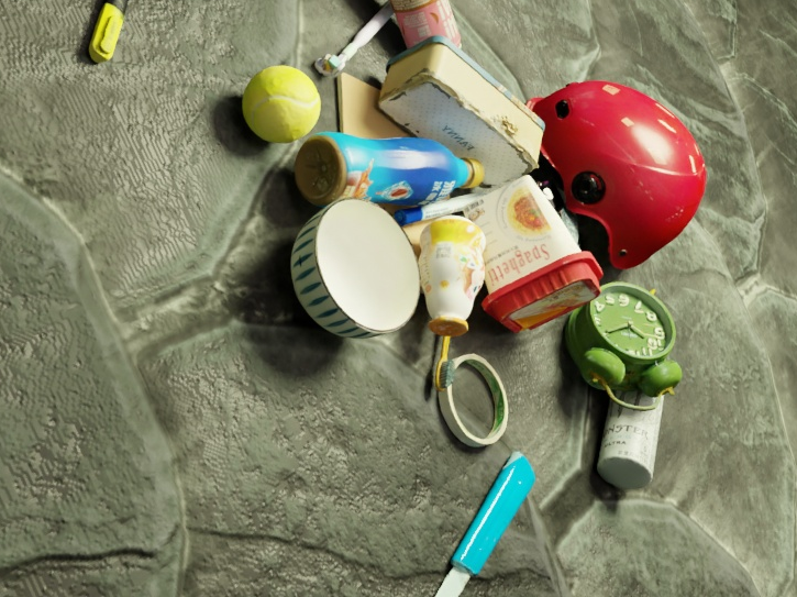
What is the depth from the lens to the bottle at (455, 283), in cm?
93.4
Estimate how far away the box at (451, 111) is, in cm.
101.3
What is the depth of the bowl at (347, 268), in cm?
83.9
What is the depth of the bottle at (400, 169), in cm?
92.9
